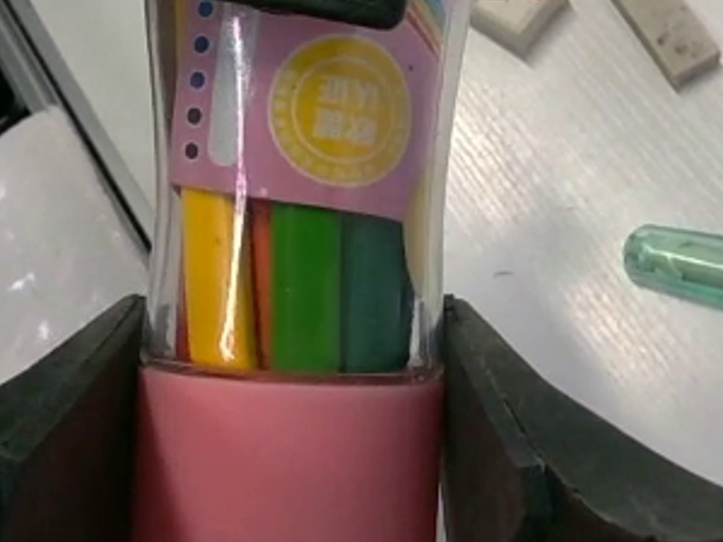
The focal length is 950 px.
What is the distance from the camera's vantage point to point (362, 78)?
12.2cm

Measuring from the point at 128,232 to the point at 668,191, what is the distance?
0.755ft

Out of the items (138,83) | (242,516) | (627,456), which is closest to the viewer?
(627,456)

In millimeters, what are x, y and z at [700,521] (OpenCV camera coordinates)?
(24, 18, 69)

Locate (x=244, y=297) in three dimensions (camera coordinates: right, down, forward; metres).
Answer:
(-0.015, 0.003, 0.122)

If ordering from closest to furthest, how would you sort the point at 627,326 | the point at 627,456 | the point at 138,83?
the point at 627,456 < the point at 627,326 < the point at 138,83

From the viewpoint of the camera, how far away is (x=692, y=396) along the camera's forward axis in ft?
1.123

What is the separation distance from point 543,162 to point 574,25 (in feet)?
0.203

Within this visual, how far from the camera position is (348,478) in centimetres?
12.0

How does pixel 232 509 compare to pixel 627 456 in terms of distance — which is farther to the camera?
pixel 232 509

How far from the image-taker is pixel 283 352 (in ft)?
0.399

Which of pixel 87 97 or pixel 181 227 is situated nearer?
pixel 181 227

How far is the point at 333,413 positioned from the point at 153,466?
0.026 metres

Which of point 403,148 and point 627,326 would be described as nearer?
point 403,148

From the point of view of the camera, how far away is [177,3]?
123 mm

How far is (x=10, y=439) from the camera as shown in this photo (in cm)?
9.0

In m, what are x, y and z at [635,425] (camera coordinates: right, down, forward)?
(0.097, 0.055, 0.346)

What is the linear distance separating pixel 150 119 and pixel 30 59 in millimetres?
82

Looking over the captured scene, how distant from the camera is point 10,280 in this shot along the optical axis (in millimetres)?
433

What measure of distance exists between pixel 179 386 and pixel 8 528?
0.129ft

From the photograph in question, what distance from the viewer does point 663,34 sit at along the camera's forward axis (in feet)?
1.204

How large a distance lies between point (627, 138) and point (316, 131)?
0.276 m

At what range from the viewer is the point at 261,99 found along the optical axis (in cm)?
11.9
